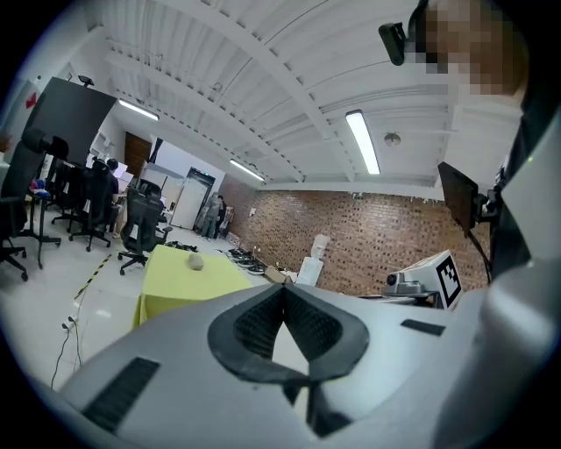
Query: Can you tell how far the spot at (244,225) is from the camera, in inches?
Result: About 199.3 in from the camera.
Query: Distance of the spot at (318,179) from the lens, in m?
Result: Around 3.374 m.
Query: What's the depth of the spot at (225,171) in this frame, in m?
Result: Roughly 4.218 m.
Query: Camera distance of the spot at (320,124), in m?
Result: I'd say 1.627 m.
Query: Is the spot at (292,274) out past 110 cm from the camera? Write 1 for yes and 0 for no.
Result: 1
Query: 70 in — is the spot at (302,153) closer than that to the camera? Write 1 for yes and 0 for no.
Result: 0
